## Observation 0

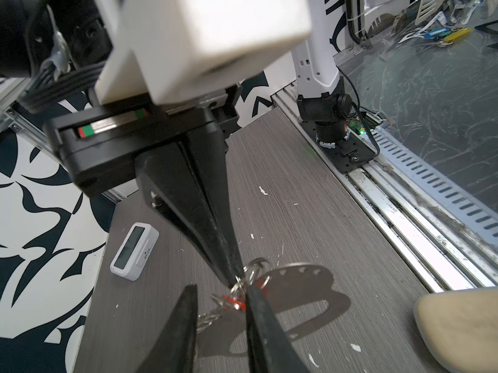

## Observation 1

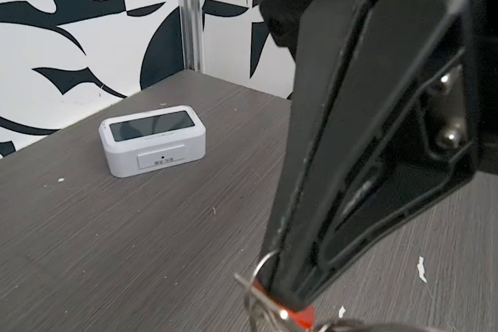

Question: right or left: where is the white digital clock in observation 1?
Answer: left

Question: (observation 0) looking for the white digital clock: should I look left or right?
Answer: left

